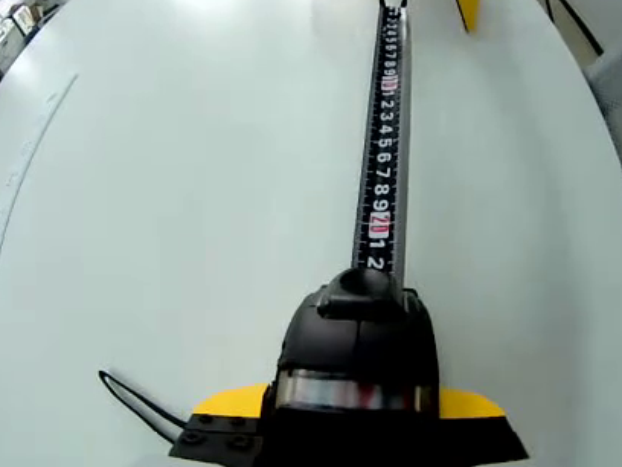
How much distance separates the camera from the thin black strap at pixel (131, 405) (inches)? 5.9 in
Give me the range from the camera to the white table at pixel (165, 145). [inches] 8.3 in
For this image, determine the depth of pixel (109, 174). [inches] 8.4 in
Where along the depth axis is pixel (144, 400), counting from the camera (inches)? 5.8 in
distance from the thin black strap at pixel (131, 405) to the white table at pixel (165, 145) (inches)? 6.8 in
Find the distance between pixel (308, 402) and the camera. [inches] 2.5 in
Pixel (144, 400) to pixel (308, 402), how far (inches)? 5.4 in
